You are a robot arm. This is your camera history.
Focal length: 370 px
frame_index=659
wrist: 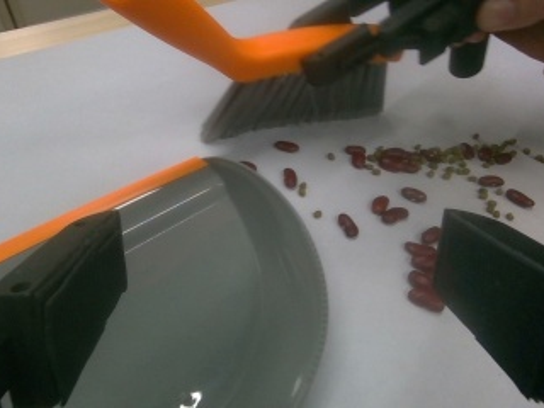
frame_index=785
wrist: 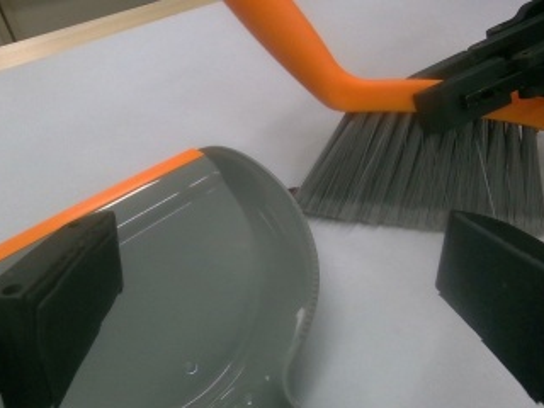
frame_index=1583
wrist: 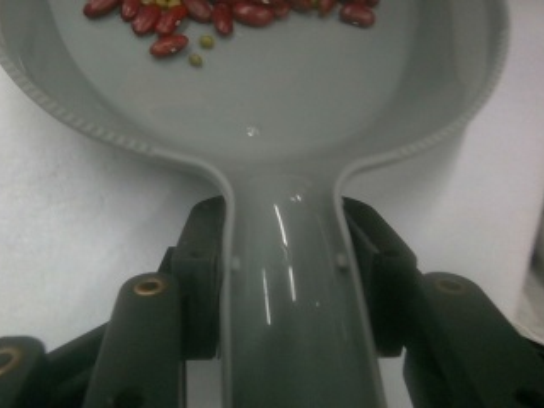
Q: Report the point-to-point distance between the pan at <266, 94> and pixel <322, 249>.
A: 2.9 inches.
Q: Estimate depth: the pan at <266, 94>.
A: 5.3 inches.
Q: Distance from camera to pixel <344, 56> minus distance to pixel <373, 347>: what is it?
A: 3.3 inches.
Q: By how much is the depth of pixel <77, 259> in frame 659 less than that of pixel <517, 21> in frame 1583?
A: 4.8 inches.
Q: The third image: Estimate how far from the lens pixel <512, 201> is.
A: 5.6 inches.
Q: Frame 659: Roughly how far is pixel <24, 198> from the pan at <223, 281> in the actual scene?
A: 4.9 inches.
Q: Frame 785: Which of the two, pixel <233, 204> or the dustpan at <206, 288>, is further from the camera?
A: Pixel <233, 204>.
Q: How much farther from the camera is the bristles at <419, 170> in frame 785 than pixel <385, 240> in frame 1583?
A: 5.3 inches.
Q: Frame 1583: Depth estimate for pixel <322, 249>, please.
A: 3.2 inches.
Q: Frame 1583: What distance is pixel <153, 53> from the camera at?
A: 5.3 inches.
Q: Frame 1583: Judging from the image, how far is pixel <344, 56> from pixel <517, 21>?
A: 4.0 inches.
